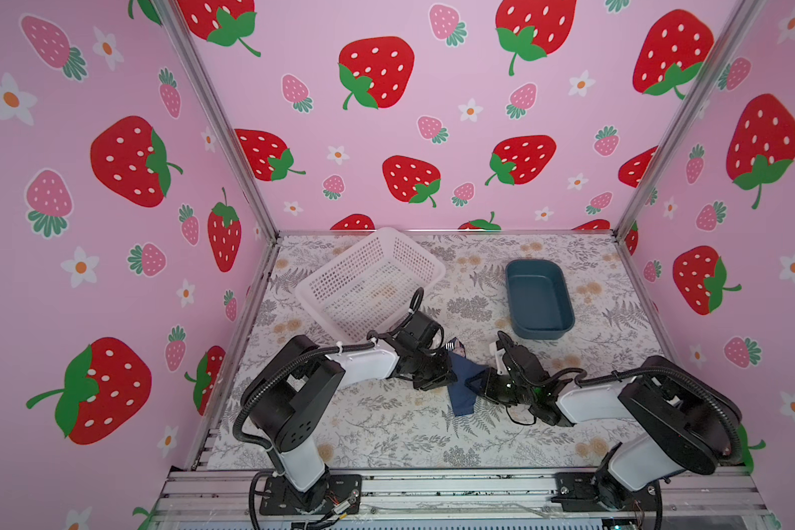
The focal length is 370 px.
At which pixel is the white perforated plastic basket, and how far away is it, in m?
(365, 291), 1.079 m
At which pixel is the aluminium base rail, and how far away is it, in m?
(450, 492), 0.769 m
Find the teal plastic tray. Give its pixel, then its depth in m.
(537, 292), 1.084 m
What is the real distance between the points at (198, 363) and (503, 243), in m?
0.93
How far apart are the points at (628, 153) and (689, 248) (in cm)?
31.9
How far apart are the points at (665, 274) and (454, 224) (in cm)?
65.2
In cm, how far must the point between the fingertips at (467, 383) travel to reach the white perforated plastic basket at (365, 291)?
39.8
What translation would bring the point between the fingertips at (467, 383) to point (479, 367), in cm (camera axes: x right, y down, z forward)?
3.4, -3.4, 2.2
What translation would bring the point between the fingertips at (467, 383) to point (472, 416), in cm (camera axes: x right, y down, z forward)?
0.7, 6.3, -4.5
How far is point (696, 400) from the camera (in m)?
0.48
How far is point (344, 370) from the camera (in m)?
0.50
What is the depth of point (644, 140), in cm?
102.9
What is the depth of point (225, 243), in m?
1.00
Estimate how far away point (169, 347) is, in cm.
78.2
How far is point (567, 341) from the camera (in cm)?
98.6
